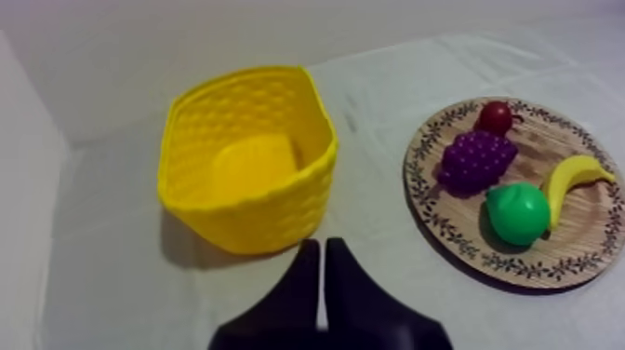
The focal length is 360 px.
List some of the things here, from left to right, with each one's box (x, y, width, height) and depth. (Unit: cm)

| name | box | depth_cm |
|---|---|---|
| yellow basket | [158, 67, 180, 187] | 50.3 |
| round wooden plate | [404, 97, 221, 192] | 33.7 |
| purple toy grapes | [438, 130, 80, 65] | 39.2 |
| red toy cherry | [475, 101, 37, 36] | 45.1 |
| green toy fruit | [486, 182, 65, 64] | 32.7 |
| yellow toy banana | [542, 155, 74, 75] | 37.0 |

